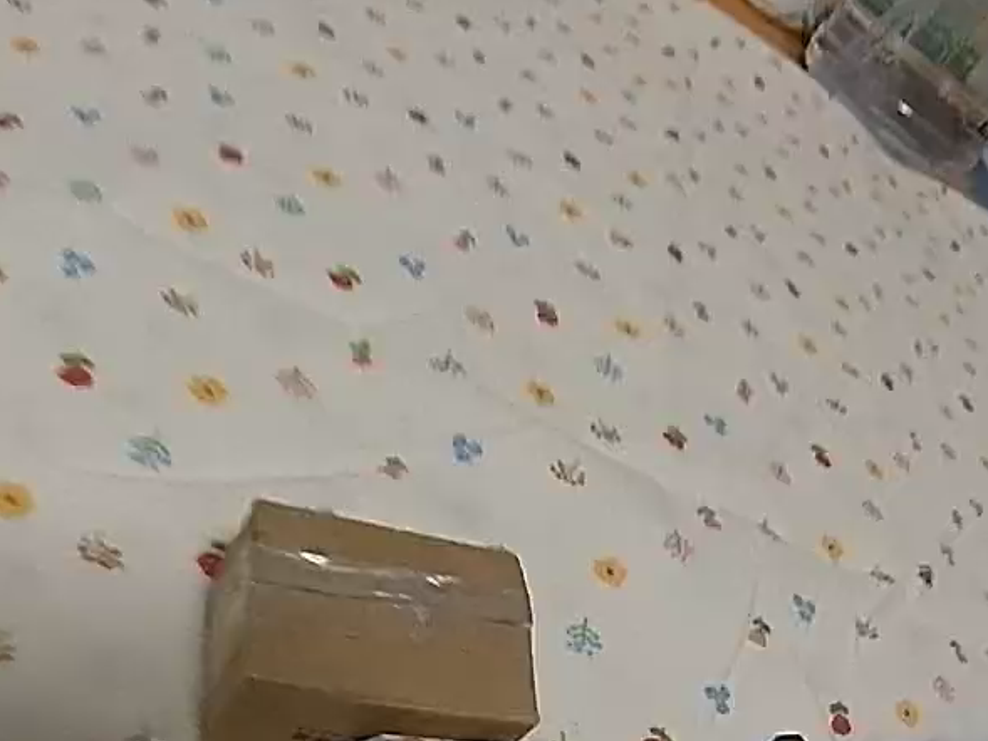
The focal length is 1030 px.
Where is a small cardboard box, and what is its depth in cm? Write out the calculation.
Location: (341, 626)
Opposite edges: (361, 738), (391, 529)
Size in the image = sqrt((391 - 361)^2 + (738 - 529)^2) = 211 px
Physical size: about 3.3 cm
Depth = focal length * physical size / size in the image = 1030 * 3.3 / 211 = 16.1 cm
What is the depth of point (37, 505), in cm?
16.3
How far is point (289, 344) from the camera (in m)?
0.213
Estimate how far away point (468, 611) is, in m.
0.159
